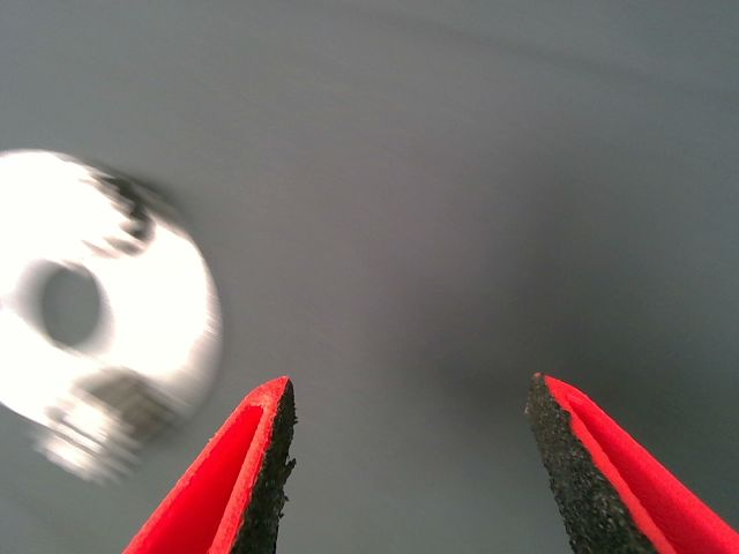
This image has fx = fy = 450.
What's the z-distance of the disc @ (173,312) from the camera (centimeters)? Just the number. 20.4
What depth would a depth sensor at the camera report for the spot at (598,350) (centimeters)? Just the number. 19.4
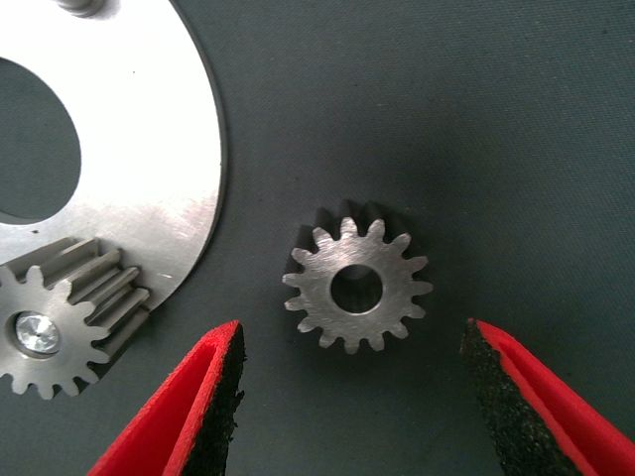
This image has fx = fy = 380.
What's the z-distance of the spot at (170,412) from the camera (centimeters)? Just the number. 6.7
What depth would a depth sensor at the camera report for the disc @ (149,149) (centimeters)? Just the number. 11.3
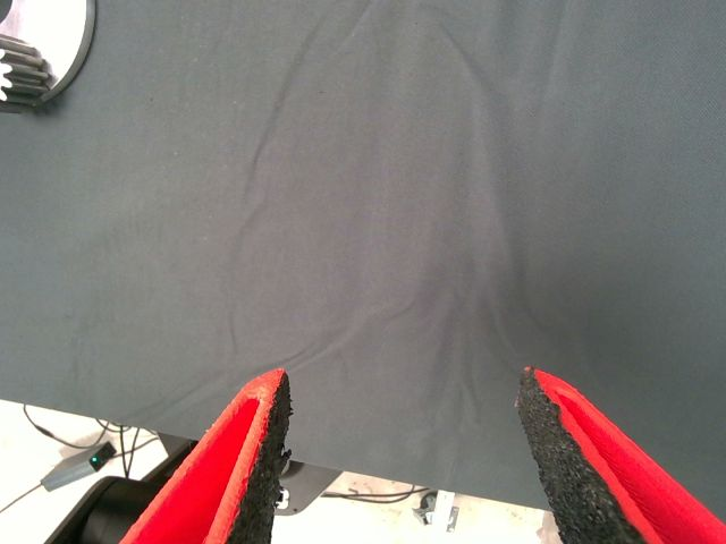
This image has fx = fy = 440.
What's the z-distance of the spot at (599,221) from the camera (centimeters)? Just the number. 26.0
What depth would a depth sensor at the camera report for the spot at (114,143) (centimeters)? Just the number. 27.2
